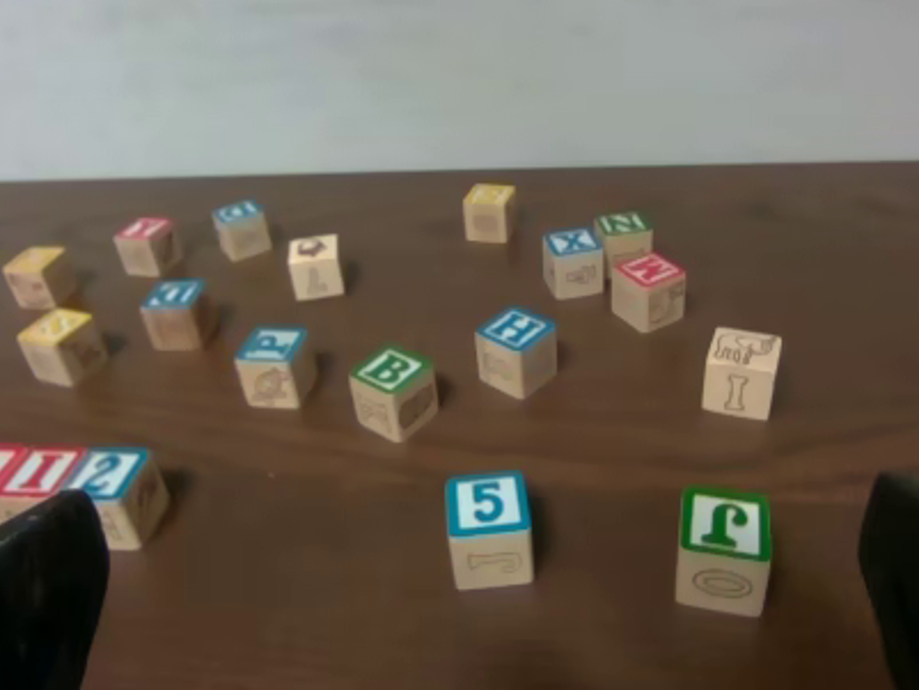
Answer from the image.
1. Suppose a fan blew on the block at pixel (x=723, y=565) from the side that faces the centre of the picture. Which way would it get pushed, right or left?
right
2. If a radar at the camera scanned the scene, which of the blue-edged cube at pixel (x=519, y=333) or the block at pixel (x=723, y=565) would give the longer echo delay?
the blue-edged cube
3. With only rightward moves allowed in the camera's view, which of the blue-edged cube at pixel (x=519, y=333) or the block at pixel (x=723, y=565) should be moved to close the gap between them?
the blue-edged cube
